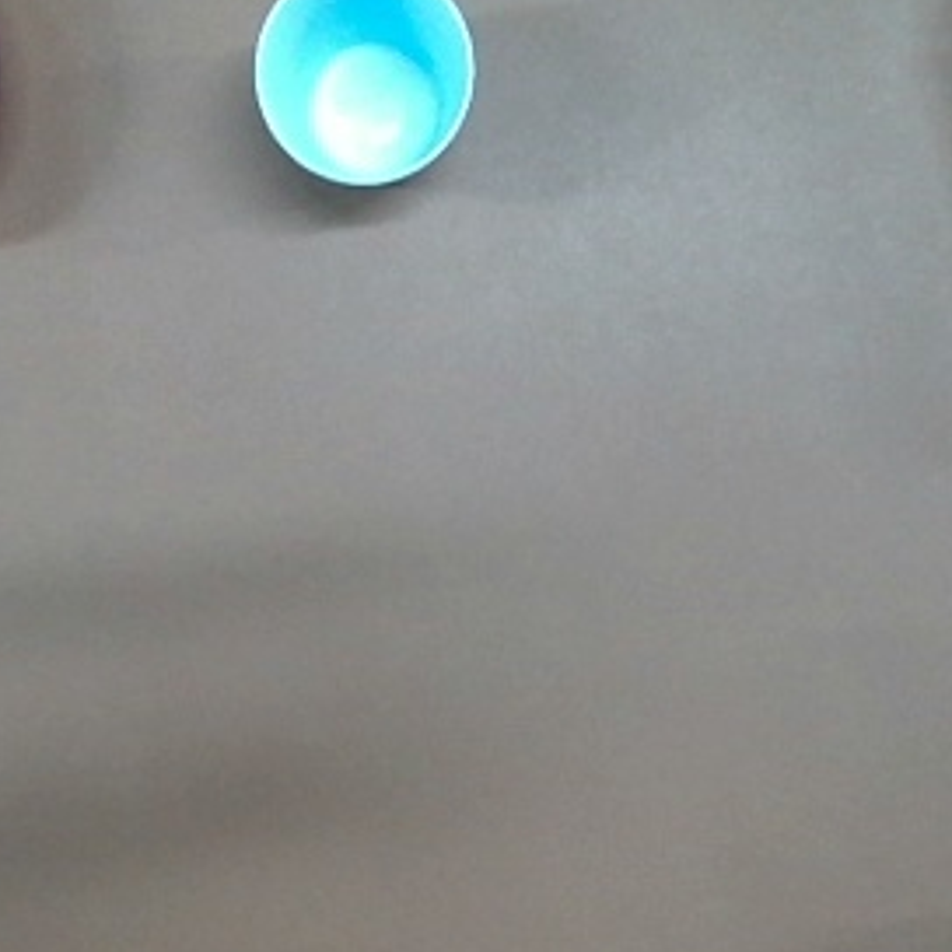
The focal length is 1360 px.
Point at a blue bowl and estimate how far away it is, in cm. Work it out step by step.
Location: (365, 64)
Opposite edges: (257, 71), (474, 71)
Size in the image = 474 - 257 = 217 px
Physical size ≈ 8.3 cm
Distance from the camera = focal length * physical size / size in the image = 1360 * 8.3 / 217 = 52.0 cm
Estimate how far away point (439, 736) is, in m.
0.599
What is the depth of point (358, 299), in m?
0.564
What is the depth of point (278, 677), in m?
0.596
